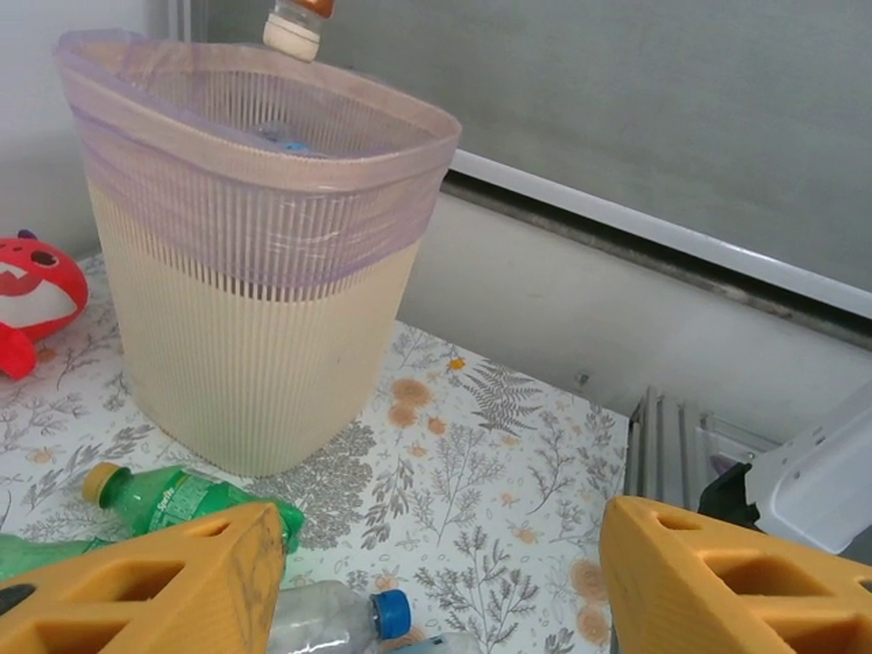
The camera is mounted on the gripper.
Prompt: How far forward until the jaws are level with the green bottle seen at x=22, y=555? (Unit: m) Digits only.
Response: 0.158

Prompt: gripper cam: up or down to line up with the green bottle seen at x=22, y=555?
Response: down

